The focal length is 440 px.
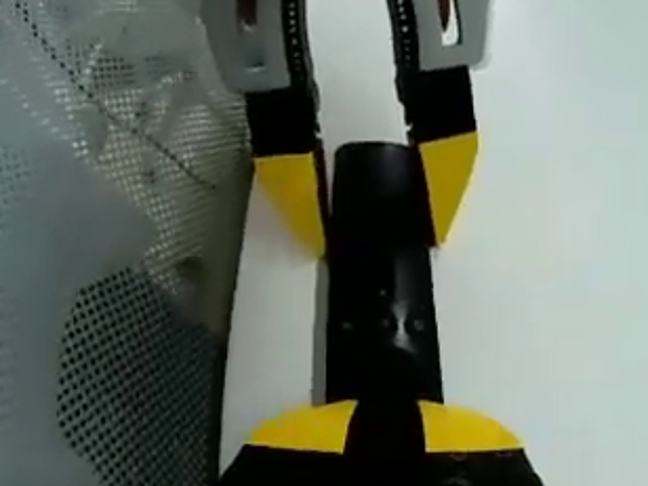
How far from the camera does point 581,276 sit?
6.19 inches

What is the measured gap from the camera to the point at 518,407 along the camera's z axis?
0.136 metres

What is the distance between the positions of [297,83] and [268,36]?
0.063 ft

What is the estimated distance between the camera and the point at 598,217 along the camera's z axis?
0.170 metres

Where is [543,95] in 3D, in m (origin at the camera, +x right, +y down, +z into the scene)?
(0.121, -0.080, 0.215)

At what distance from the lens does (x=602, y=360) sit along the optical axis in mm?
138

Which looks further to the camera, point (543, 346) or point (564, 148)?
point (564, 148)

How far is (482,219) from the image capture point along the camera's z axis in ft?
0.588

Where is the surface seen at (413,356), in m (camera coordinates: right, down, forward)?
(0.030, 0.039, 0.147)

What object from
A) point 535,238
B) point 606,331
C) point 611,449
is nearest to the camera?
point 611,449

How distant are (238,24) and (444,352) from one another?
13.3 centimetres

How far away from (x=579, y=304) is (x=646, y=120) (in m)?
0.130

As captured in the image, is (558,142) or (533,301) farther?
(558,142)

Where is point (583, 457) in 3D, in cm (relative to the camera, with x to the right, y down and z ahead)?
(8.5, 7.7, 12.1)

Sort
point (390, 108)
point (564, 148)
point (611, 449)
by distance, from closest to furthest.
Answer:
point (611, 449) → point (564, 148) → point (390, 108)

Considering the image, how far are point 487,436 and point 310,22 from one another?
281 mm

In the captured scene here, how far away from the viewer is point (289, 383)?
0.505 ft

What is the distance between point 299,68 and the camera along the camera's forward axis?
0.142 metres

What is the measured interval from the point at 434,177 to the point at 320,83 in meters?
0.116

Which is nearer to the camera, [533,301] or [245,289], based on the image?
[533,301]

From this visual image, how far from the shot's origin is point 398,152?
19.8cm

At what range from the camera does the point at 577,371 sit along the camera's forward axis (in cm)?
13.8
